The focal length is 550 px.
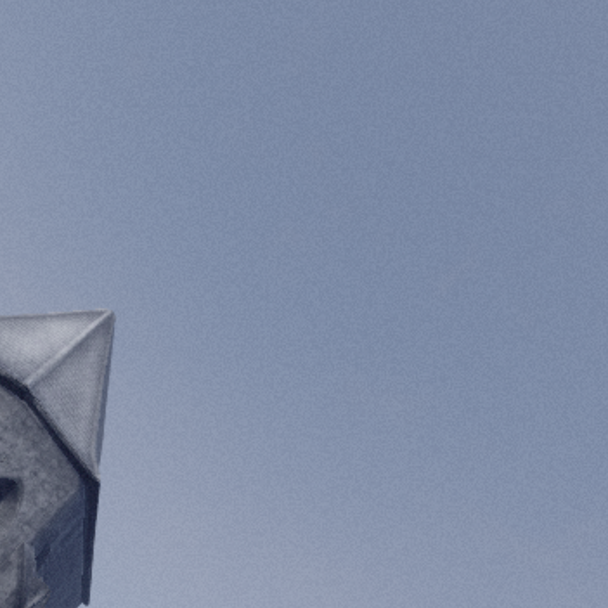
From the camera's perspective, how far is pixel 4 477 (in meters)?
10.5

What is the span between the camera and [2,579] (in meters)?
10.2

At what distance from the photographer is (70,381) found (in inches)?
508

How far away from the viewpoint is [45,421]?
37.0ft

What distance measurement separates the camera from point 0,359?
37.3 ft

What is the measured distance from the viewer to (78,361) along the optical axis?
13.6 meters

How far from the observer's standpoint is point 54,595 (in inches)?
591

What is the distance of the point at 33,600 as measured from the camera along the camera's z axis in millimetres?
9949

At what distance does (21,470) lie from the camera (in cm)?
1083
